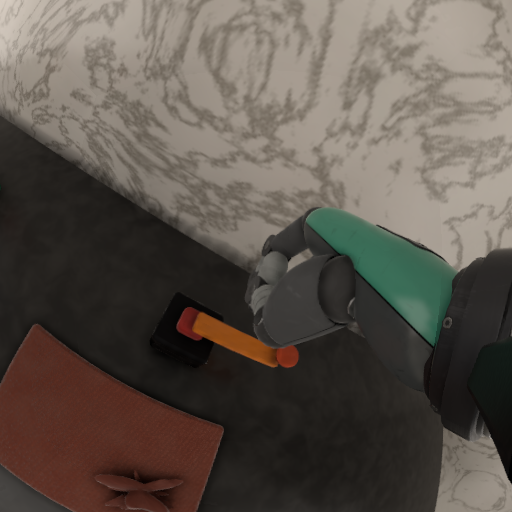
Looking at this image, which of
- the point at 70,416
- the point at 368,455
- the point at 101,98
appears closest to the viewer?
the point at 70,416

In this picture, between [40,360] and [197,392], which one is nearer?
[40,360]

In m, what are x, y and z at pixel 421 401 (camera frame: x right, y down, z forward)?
(0.588, 0.517, 0.583)

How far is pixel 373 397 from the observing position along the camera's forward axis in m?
0.497

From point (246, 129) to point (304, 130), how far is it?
9.8cm

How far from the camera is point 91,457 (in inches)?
7.01

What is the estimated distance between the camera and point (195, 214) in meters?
0.528

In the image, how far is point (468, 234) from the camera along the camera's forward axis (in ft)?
1.190

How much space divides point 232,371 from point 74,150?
0.672 m

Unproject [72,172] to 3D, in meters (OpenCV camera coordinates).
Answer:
(-0.427, -0.194, 0.411)

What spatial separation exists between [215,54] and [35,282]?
47.5 cm

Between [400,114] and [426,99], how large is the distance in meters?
0.055

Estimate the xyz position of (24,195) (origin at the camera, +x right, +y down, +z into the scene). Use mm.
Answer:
(-489, -128, 317)

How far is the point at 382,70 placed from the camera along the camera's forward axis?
0.236m

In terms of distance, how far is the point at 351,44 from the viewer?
223 millimetres

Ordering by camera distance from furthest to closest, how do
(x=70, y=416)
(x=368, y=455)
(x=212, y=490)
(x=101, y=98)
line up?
(x=368, y=455), (x=101, y=98), (x=212, y=490), (x=70, y=416)

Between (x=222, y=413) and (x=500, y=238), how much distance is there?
68.3 cm

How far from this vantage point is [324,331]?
0.104m

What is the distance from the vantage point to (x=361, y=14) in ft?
0.600

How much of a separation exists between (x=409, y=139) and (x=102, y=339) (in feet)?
1.911

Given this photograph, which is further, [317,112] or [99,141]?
[99,141]

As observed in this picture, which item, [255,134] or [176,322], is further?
[255,134]

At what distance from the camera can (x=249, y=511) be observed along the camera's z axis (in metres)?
0.230
